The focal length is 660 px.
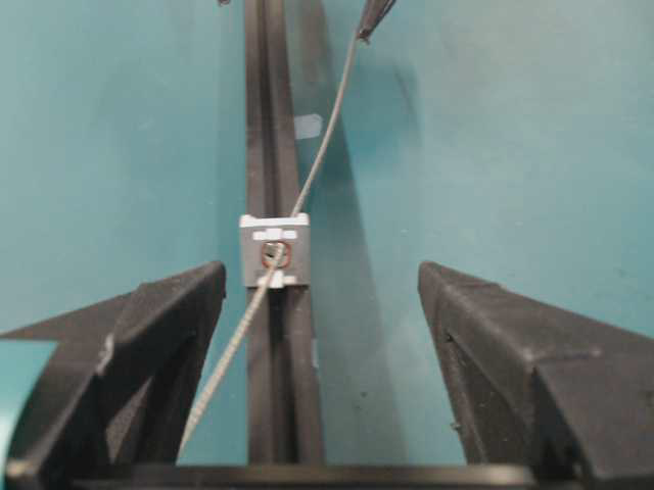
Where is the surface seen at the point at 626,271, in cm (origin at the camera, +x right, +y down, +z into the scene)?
(12.0, 0.7, 26.2)

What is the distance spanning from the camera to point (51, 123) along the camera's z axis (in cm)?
31.0

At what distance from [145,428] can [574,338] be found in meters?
0.071

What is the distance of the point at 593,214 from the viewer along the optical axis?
0.928 ft

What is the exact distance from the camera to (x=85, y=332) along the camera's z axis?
0.091 meters

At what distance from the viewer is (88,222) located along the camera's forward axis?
268 mm

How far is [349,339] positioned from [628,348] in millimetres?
155

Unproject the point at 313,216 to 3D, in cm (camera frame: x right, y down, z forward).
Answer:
(-0.4, -1.6, 27.7)

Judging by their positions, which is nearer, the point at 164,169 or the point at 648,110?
the point at 164,169

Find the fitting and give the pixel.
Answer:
(273,252)

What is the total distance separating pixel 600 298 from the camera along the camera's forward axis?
0.252 meters

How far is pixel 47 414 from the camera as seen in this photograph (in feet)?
0.236

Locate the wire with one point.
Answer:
[232,345]

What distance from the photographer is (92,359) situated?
8.2 cm

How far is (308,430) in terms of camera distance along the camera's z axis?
0.559 ft

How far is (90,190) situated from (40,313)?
0.065 m

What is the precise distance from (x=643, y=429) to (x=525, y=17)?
14.71 inches

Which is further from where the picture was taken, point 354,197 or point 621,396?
point 354,197

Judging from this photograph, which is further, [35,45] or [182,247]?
[35,45]
